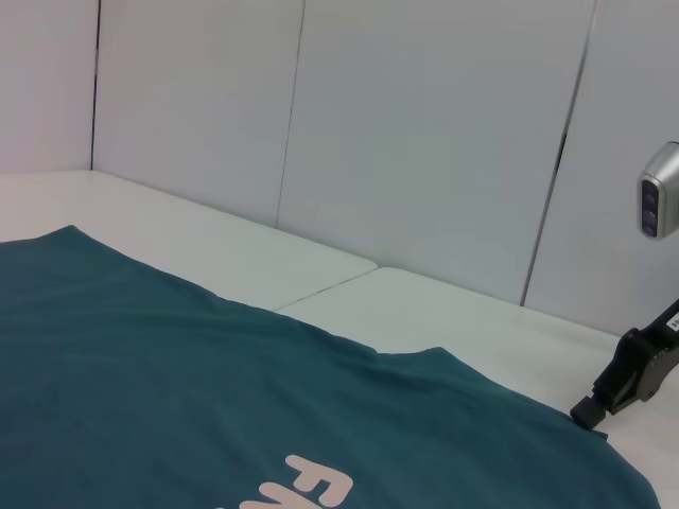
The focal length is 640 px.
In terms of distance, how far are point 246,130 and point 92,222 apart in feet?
0.905

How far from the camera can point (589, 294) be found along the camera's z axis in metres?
0.790

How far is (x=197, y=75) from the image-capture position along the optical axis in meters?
1.025

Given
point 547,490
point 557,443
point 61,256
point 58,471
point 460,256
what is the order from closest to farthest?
1. point 58,471
2. point 547,490
3. point 557,443
4. point 61,256
5. point 460,256

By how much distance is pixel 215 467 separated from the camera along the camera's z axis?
1.318 feet

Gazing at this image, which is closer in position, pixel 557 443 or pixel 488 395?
pixel 557 443

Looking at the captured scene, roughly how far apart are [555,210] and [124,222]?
56.3 cm

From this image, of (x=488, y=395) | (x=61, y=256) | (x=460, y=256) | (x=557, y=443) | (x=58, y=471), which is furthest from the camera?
(x=460, y=256)

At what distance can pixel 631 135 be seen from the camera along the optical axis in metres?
0.742

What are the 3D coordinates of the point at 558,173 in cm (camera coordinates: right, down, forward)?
(27.3, -10.3, 78.6)

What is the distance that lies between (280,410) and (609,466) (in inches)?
9.38

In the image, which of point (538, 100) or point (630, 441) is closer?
point (630, 441)

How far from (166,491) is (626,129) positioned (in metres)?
0.633

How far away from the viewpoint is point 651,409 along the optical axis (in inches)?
23.47

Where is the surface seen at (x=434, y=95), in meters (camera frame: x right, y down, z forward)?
(0.133, -0.213, 0.847)

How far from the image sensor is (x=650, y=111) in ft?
2.392

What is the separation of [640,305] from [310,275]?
39.3 centimetres

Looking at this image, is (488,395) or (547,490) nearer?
(547,490)

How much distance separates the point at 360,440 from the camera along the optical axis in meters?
0.456

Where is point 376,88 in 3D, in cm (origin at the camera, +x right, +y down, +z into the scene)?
(5.9, -23.3, 88.5)

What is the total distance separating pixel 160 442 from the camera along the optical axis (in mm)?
417

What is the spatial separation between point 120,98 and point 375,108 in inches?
18.67

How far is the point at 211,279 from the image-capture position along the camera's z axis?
28.88 inches
